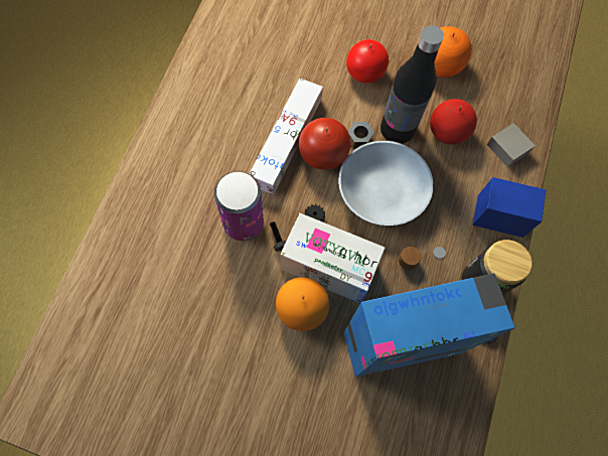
How far does the camera sit from the box at x=330, y=258 in millimetres? Roughly is fine.
about 780 millimetres
I'd like the distance from the camera to the cylinder at x=410, y=258. Report lengths in millimetres. Roughly is fine.
about 839 millimetres
For this image, determine the depth of the nut at x=362, y=129. Report lengths in millimetres. Roughly is fine.
about 934 millimetres
Estimate depth: the jar at x=502, y=263. Report lengths in millimetres. Roughly is fine.
about 749 millimetres
